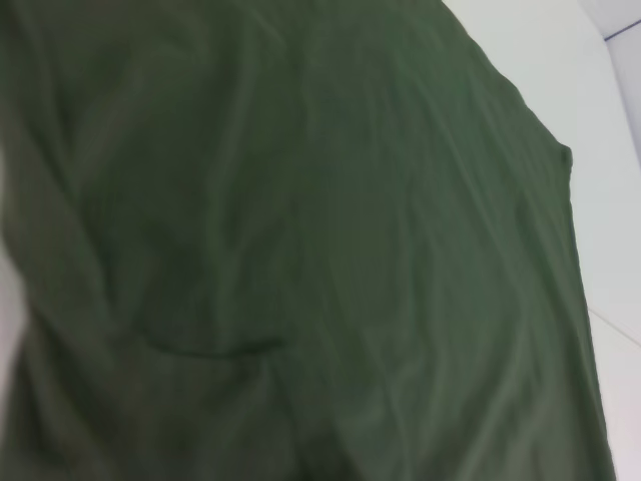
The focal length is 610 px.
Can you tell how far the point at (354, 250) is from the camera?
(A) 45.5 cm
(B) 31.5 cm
(B)
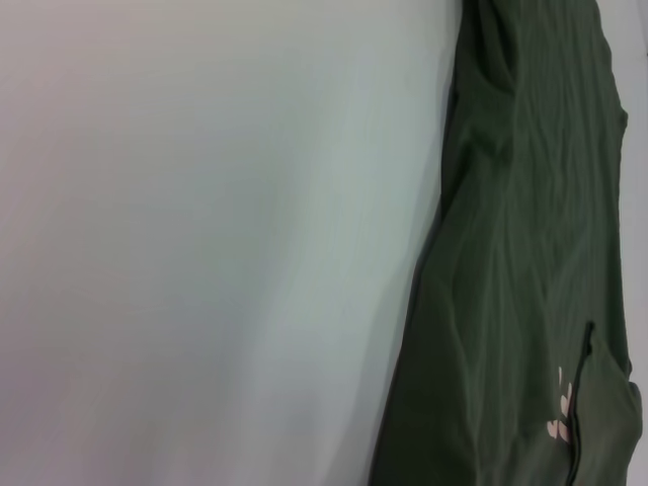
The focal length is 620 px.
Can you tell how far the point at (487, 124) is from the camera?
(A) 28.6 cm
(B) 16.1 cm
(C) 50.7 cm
(A)
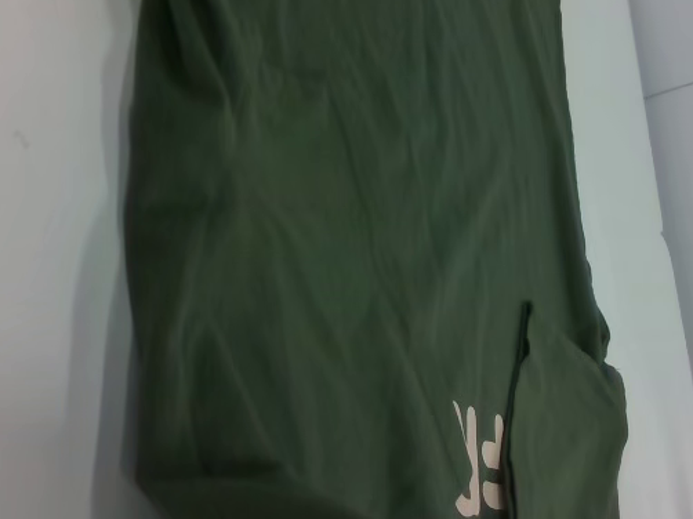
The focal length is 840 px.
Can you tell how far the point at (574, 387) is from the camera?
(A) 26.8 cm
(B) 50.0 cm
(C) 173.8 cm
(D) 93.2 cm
(B)
